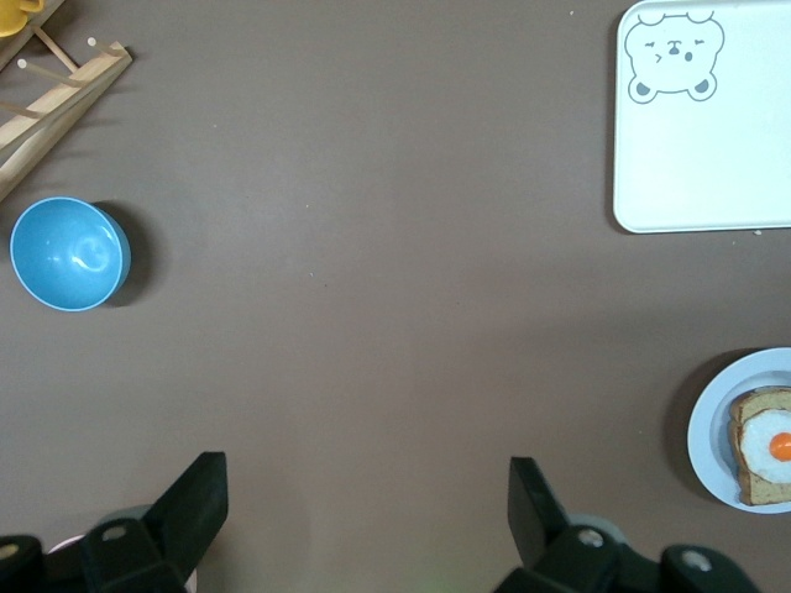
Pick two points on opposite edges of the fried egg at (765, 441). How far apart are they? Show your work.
Physical size ≈ 8.4 cm
Endpoints: (765, 410), (765, 478)
Size in pixels = 478 - 410 = 68 px
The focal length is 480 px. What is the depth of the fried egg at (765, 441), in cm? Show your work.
Depth = focal length · physical size / size in pixels = 480 · 8.4 / 68 = 59.3 cm
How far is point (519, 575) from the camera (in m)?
0.09
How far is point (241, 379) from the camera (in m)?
0.63
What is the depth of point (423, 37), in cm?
56.5
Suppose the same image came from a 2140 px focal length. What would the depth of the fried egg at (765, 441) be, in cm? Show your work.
Depth = focal length · physical size / size in pixels = 2140 · 8.4 / 68 = 264.4 cm
